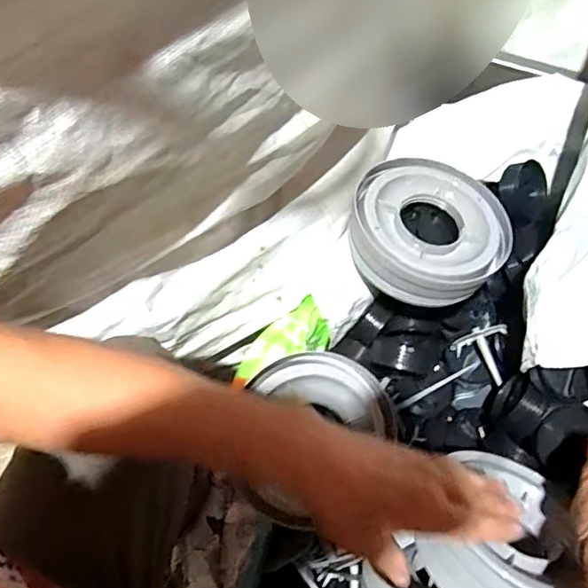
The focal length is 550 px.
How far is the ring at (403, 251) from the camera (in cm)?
55.9
